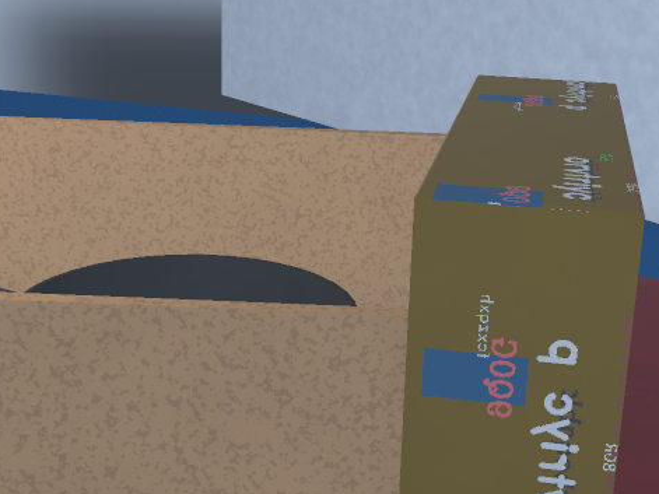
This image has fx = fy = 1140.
how much farther is the spot at pixel (228, 435) compared to the spot at pixel (533, 223)
(Unit: cm)

About 25.3 cm.

how much farther is the spot at pixel (172, 164) compared to the spot at pixel (423, 214)
(Unit: cm)

About 61.3 cm.

how much farther is the spot at pixel (203, 293) compared to the spot at pixel (111, 476)
(Unit: cm)

About 21.4 cm.

Compute the depth of the spot at pixel (192, 417) in camera coordinates. (Unit: cm)

The camera is 53.5 cm from the spot at pixel (192, 417).

how far the spot at pixel (111, 476) from the spot at pixel (203, 293)
(Unit: cm)

Around 22.9 cm, point to point.

